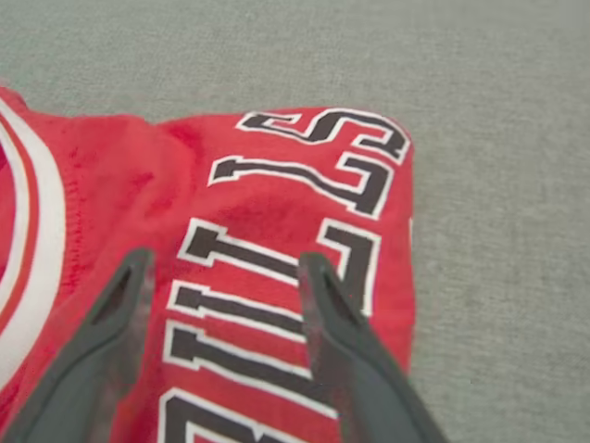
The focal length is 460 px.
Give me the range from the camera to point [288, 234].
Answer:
Approximately 14.1 centimeters
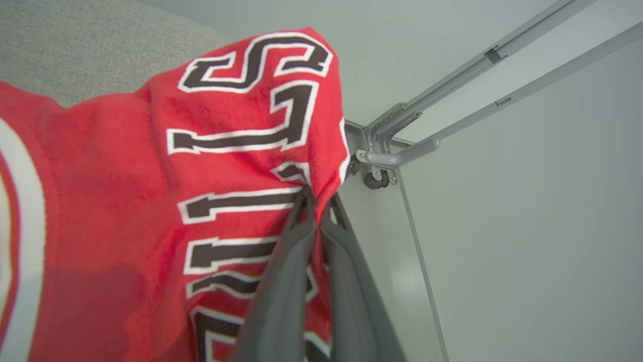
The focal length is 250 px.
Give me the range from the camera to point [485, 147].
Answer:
Approximately 63.5 centimeters
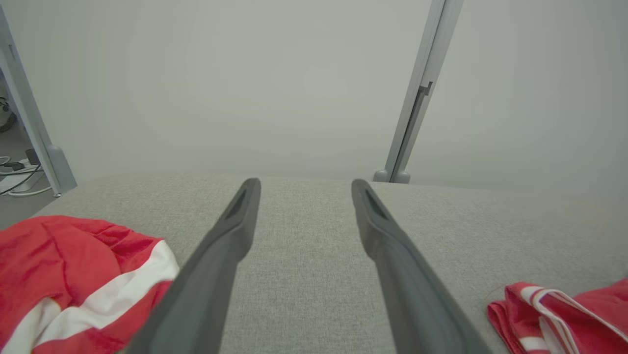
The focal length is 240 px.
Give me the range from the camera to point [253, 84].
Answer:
Approximately 59.6 centimeters
